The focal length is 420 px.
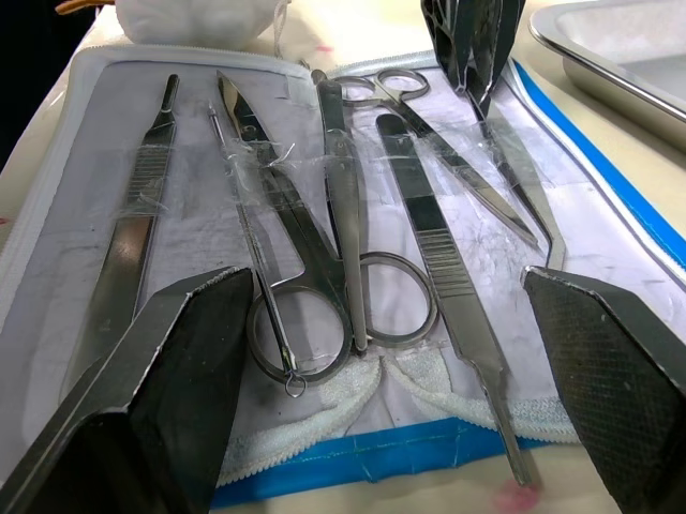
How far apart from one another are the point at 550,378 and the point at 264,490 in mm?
66

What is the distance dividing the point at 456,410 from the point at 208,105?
0.136 meters

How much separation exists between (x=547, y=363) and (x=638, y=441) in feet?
0.111

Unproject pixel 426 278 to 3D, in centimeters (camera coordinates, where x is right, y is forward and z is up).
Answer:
(2.2, 11.2, -0.7)

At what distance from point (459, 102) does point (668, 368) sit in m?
0.141

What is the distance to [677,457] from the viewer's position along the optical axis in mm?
56

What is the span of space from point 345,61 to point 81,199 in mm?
140

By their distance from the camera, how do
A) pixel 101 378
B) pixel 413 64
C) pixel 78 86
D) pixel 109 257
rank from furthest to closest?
pixel 413 64
pixel 78 86
pixel 109 257
pixel 101 378

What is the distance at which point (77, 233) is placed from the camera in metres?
0.110

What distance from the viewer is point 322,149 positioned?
14.4 centimetres

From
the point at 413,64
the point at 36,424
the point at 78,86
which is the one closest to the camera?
the point at 36,424

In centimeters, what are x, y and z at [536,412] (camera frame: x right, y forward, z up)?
(4.1, 8.9, -3.4)

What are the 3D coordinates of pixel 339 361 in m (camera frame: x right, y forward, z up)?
(-0.001, 0.094, -0.024)

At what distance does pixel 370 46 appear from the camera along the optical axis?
221 millimetres

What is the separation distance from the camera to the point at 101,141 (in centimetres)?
13.5

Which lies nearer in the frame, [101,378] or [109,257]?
[101,378]

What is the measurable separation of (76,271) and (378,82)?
0.137 metres

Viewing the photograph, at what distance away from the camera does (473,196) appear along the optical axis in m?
0.133

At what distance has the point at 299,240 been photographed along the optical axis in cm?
11.6

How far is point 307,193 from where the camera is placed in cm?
12.9

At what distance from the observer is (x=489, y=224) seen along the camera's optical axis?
125 millimetres

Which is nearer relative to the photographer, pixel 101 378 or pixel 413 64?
pixel 101 378
